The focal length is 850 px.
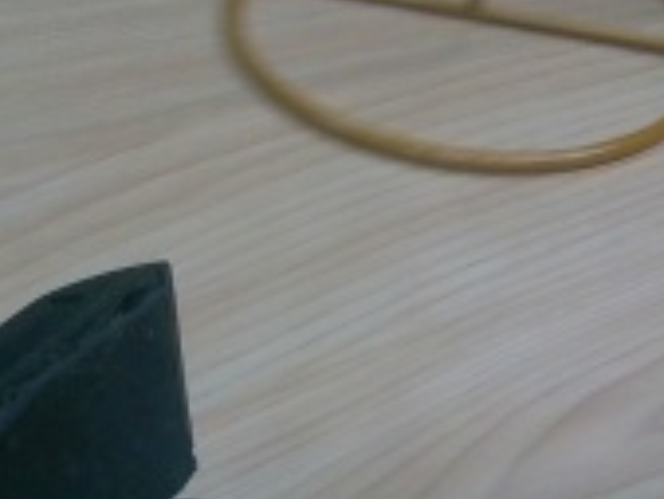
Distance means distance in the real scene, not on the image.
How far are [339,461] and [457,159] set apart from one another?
0.306 feet

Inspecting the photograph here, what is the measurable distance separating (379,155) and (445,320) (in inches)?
2.38

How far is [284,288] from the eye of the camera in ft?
0.641

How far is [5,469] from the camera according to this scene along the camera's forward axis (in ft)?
0.224

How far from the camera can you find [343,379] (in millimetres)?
176

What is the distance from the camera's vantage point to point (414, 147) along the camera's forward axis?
225 mm

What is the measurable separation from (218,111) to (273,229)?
5.0cm

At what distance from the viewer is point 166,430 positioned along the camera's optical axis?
0.090 metres

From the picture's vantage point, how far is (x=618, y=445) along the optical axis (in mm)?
161

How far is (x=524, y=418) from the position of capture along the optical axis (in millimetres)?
167

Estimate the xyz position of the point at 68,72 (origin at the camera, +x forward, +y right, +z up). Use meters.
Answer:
(0.258, -0.071, 0.049)

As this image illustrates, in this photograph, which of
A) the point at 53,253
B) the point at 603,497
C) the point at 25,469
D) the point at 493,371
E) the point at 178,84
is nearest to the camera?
the point at 25,469

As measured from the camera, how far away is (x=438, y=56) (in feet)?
0.862

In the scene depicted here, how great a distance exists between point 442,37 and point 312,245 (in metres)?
0.102

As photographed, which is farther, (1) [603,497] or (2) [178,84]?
(2) [178,84]

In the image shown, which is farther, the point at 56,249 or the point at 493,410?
the point at 56,249

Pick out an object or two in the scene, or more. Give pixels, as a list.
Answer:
- wire hat stand [469, 41]

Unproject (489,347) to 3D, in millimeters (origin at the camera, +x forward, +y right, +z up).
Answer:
(181, 34, -21)
